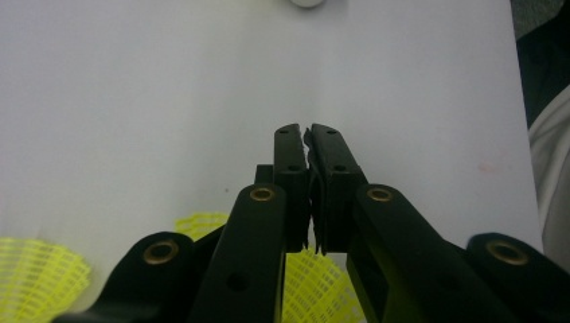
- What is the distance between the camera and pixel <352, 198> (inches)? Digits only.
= 3.2
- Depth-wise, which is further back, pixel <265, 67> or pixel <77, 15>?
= pixel <77, 15>
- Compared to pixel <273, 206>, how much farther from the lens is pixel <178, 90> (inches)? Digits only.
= 3.2
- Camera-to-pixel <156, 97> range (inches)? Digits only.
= 6.1
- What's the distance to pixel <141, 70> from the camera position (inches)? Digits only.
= 6.4
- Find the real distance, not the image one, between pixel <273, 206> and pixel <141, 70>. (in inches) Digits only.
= 5.2
